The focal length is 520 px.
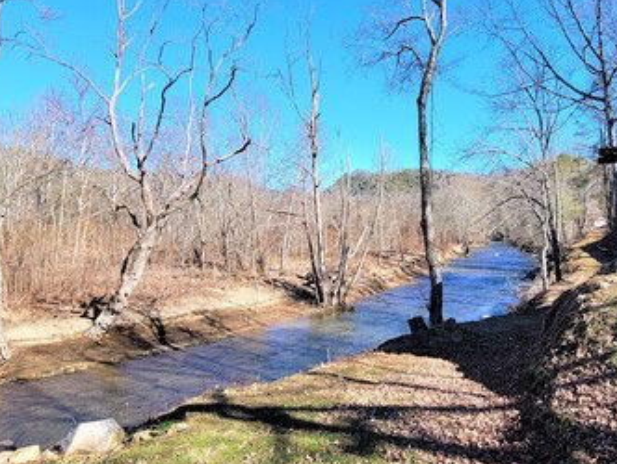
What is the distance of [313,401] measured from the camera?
8078 millimetres

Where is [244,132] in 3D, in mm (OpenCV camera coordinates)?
(-3000, -5121, 27883)

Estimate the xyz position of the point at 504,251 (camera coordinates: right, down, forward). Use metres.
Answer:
(23.56, 2.38, 58.97)

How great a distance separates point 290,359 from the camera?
54.3 ft

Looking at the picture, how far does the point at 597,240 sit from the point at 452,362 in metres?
29.4

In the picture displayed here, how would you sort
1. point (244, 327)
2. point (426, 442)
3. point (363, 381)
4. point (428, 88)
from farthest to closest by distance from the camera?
point (244, 327) → point (428, 88) → point (363, 381) → point (426, 442)

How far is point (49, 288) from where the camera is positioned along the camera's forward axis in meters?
21.9

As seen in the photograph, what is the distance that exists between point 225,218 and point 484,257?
1186 inches

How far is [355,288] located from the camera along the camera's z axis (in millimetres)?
29862

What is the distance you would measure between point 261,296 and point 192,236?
11135 mm

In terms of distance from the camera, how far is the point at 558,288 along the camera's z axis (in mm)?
18735

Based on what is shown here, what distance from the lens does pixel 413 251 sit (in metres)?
51.6

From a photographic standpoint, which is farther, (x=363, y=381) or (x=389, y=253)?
(x=389, y=253)

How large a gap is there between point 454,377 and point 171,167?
74.2 feet

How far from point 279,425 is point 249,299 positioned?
61.5 feet

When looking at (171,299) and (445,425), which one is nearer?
(445,425)

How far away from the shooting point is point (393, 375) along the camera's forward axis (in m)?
9.44

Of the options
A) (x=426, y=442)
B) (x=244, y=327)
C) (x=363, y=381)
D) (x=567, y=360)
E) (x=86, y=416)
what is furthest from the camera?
(x=244, y=327)

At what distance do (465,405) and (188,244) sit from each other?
31431mm

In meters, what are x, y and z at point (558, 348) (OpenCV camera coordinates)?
(4.00, 1.87, 7.74)

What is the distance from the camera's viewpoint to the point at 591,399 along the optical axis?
18.6ft

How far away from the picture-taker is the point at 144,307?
2261cm

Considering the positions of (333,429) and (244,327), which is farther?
(244,327)
